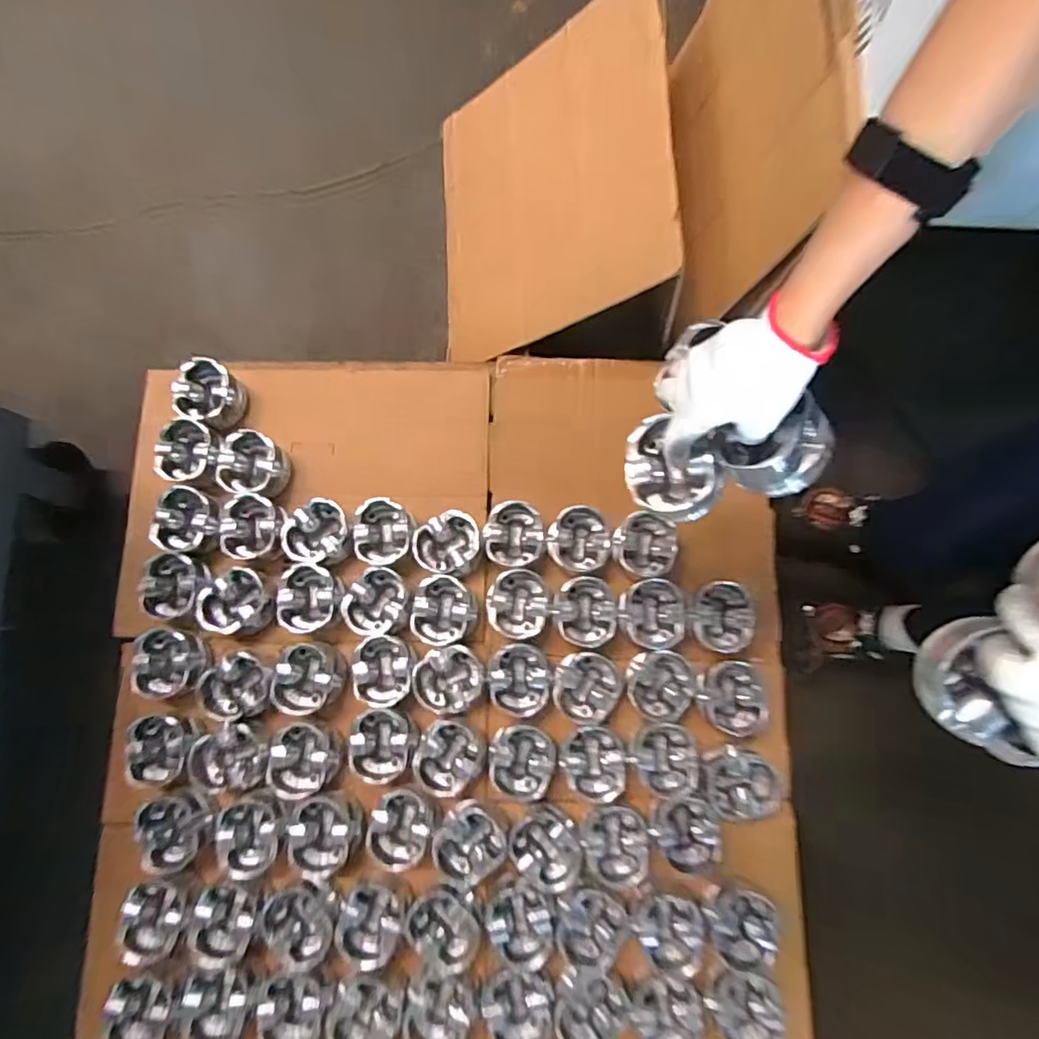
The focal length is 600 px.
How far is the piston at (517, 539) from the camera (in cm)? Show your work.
Edge pixels: (512, 500), (512, 568)
Actual size ≈ 9.0 cm
Size in pixels = 568 − 500 = 68 px
Distance from the camera = focal length × actual size ÷ size in pixels = 600 × 9.0 ÷ 68 = 79.4 cm
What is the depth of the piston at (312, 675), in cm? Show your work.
Edge pixels: (271, 679), (345, 679)
Actual size ≈ 9.5 cm
Size in pixels = 345 − 271 = 74 px
Distance from the camera = focal length × actual size ÷ size in pixels = 600 × 9.5 ÷ 74 = 77.0 cm
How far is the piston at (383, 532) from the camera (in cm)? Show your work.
Edge pixels: (381, 497), (381, 567)
Actual size ≈ 9.3 cm
Size in pixels = 567 − 497 = 70 px
Distance from the camera = focal length × actual size ÷ size in pixels = 600 × 9.3 ÷ 70 = 79.7 cm
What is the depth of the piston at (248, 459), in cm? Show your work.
Edge pixels: (215, 466), (291, 466)
Actual size ≈ 10.2 cm
Size in pixels = 291 − 215 = 76 px
Distance from the camera = focal length × actual size ÷ size in pixels = 600 × 10.2 ÷ 76 = 80.5 cm
